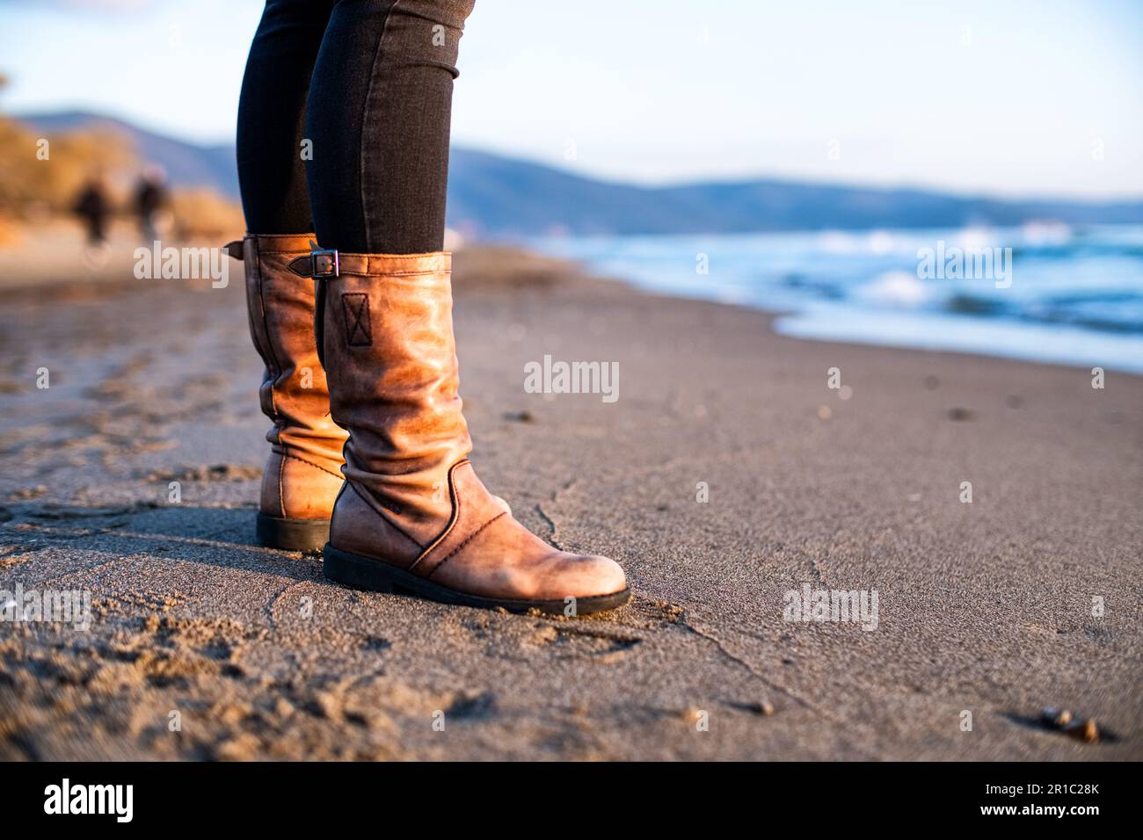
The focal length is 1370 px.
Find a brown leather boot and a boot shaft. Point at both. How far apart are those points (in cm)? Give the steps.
Brown leather boot: pixel (425, 452), depth ≈ 120.6 cm
Boot shaft: pixel (395, 379), depth ≈ 119.4 cm
Difference in the image plane ≈ 7.0 cm
Depth difference = 120.6 - 119.4 = 1.2 cm
Distance = sqrt(difference in the image plane^2 + depth difference^2) = sqrt(7.0^2 + 1.2^2) = 7.1 cm
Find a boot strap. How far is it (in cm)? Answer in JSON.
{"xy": [367, 264], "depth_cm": 117.4}
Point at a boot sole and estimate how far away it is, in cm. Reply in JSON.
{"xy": [433, 591], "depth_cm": 121.3}
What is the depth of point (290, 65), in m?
1.338
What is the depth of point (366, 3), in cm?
115.7
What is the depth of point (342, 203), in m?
1.166
